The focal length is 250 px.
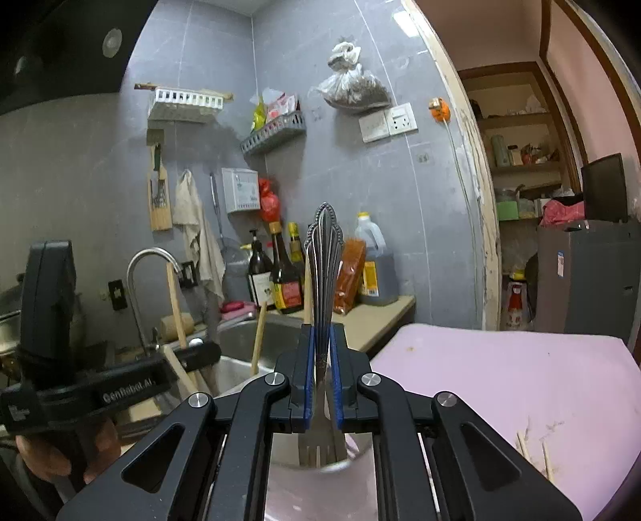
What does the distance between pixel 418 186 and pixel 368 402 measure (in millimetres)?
636

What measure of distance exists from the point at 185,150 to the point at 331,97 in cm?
50.3

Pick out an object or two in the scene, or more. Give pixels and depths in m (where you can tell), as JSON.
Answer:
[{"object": "fork", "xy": [323, 281], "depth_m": 0.110}, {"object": "round metal cup", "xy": [321, 493]}]

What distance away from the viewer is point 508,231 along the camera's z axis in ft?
4.518

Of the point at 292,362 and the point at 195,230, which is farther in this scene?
the point at 195,230

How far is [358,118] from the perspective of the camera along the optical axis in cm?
64.8

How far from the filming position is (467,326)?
0.581 m

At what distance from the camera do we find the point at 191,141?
2.255 ft

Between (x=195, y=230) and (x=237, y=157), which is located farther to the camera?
(x=237, y=157)

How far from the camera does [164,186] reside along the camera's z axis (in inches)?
24.56

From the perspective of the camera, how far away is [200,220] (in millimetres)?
674

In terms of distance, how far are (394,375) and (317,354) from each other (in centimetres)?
26.3

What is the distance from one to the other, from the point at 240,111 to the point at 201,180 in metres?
0.374

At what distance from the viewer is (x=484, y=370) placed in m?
0.261

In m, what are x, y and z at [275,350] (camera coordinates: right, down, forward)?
(-0.120, 0.231, 0.662)

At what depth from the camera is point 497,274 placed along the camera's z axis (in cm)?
51.6

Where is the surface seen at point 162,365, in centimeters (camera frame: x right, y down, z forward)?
(-8.8, 5.6, 11.2)

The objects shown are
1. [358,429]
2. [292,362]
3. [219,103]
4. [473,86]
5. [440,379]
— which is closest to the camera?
[358,429]
